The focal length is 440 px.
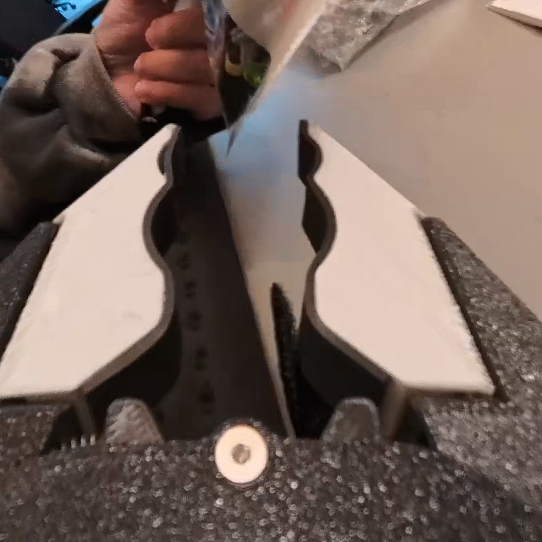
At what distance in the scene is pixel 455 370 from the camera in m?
0.071

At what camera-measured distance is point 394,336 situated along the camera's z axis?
0.245ft

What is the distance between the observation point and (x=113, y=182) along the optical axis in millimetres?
100

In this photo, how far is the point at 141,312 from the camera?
2.96 inches

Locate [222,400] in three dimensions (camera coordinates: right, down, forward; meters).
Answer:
(-0.022, 0.051, 0.207)

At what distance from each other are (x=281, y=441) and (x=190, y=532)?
0.013 meters

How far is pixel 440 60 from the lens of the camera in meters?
0.289

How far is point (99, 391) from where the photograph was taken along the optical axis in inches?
2.66

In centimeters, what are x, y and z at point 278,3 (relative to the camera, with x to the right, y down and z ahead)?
(0.2, -8.1, 11.8)

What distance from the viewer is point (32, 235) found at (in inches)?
3.44

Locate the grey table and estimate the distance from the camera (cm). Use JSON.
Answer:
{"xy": [518, 216], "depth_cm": 21.0}

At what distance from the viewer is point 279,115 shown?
0.340 meters
